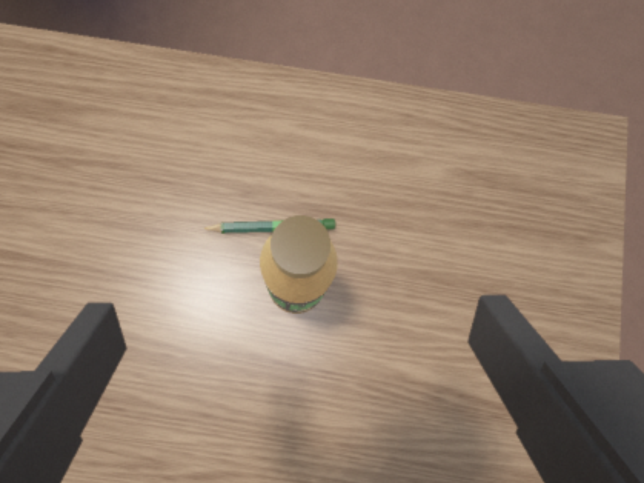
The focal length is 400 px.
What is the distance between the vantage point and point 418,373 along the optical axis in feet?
1.041

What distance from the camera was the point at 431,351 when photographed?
0.323 metres

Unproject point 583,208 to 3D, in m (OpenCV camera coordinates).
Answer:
(0.222, -0.026, 0.366)

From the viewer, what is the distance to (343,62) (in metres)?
1.293

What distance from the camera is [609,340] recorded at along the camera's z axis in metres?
0.337

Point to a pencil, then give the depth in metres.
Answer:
(258,226), 0.329 metres

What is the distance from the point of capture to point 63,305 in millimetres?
308

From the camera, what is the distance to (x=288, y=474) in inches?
11.36

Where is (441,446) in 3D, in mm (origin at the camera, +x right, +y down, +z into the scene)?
(93, 161, 304)

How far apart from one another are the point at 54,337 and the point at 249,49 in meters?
1.174

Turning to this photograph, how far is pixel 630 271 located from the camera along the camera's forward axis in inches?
46.85

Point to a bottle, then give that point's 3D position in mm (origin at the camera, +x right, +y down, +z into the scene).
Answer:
[298, 259], at (-12, 9, 197)

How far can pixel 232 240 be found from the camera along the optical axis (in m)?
0.333
